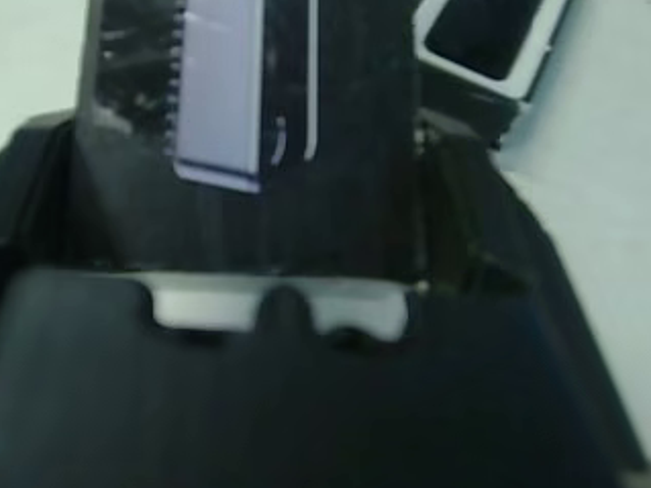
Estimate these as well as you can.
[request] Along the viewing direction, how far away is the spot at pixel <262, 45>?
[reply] ~4 inches
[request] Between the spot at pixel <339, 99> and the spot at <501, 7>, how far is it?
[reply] ~6 inches
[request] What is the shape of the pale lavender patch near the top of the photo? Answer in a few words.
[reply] A tall, narrow rectangle
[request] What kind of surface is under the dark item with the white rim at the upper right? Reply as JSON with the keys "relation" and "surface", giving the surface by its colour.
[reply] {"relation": "on", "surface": "pale whitish surface"}
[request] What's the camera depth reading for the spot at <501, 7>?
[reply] ~9 inches
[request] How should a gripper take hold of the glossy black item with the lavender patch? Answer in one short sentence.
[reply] Grip it gently by its opposite side edges so the glossy face doesn't get scratched.
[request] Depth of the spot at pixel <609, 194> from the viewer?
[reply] ~9 inches
